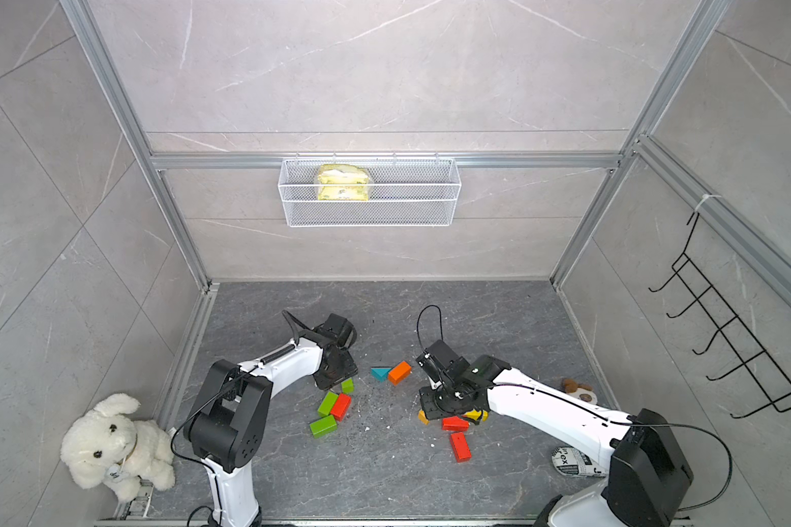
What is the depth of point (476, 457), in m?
0.87
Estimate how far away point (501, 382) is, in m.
0.57
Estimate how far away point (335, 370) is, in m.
0.82
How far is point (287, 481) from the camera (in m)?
0.83
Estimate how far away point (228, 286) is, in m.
1.22
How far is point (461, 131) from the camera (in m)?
0.90
